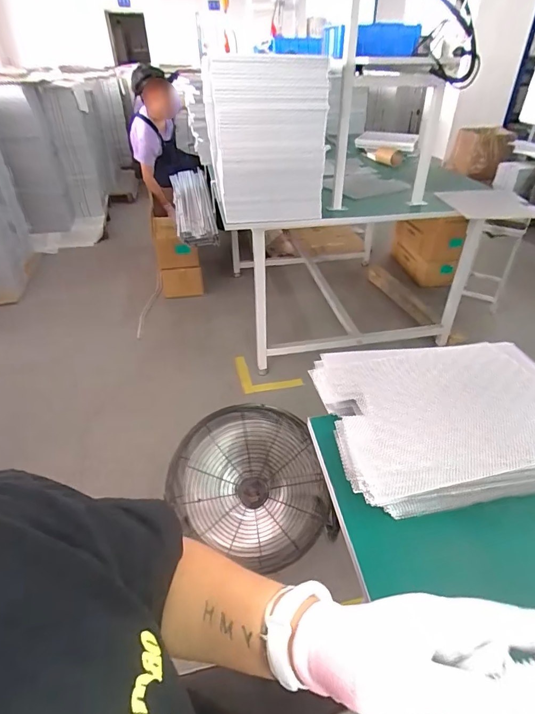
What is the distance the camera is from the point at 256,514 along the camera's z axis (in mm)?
1047

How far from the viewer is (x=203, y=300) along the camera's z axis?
243.5 centimetres

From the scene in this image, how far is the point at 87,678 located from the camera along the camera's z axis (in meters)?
0.21

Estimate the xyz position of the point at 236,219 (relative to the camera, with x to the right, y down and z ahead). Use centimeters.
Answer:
(-10.7, -47.8, 141.9)

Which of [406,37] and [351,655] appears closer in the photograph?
[351,655]

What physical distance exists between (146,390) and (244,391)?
53.7 cm

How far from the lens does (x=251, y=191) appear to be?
1.35m

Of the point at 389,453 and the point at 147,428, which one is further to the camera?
the point at 147,428

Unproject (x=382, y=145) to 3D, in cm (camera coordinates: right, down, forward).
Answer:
(60.4, -110.7, 212.7)

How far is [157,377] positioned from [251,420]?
1.03m

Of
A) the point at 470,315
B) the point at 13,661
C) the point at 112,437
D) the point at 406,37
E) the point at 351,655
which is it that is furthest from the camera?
the point at 470,315

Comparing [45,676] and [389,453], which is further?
[389,453]

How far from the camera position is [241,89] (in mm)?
1175

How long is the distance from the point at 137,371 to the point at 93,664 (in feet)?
6.34

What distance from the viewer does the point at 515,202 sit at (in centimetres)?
149.8

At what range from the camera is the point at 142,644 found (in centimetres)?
24.4

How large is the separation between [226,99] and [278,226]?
16.37 inches

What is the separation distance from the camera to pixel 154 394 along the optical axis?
2.01m

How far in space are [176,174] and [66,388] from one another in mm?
1527

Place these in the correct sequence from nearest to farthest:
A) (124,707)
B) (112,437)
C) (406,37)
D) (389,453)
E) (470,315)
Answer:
(124,707) → (389,453) → (406,37) → (112,437) → (470,315)

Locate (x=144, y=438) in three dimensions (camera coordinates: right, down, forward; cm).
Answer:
(-59.1, 39.2, 194.6)

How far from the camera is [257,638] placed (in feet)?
0.98

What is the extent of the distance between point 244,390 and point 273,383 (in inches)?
5.45
